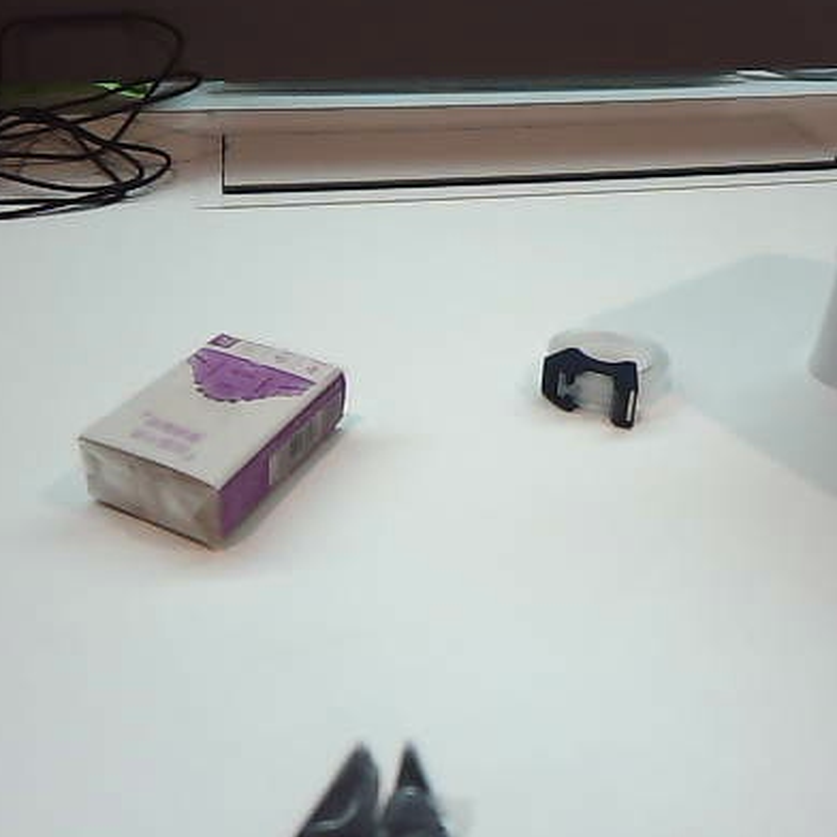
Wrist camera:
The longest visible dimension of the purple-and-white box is 7.9 centimeters.
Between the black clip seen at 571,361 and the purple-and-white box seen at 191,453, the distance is 14.9 centimeters.
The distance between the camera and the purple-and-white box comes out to 30.2 centimeters.
